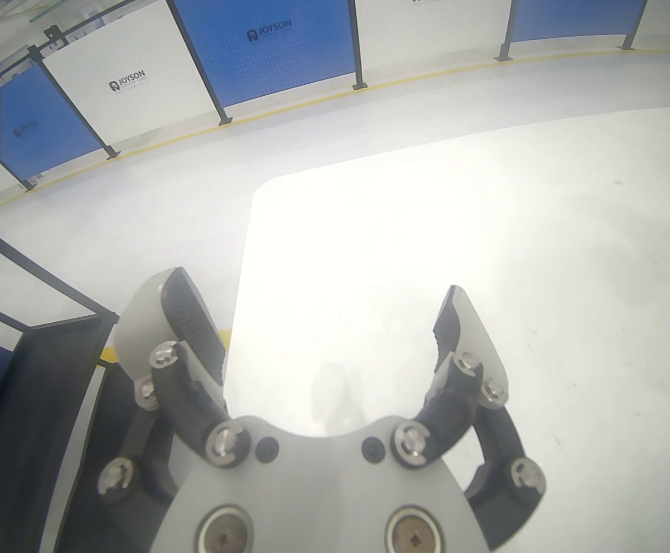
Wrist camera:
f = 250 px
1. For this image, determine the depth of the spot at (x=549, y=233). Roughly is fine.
About 28 cm
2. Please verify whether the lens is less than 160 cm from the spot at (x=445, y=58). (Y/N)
N
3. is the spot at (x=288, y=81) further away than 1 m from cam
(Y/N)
Y
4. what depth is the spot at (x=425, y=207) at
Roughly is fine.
About 35 cm
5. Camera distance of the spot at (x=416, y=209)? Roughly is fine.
About 35 cm
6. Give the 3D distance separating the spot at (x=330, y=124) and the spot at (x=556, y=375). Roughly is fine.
About 240 cm
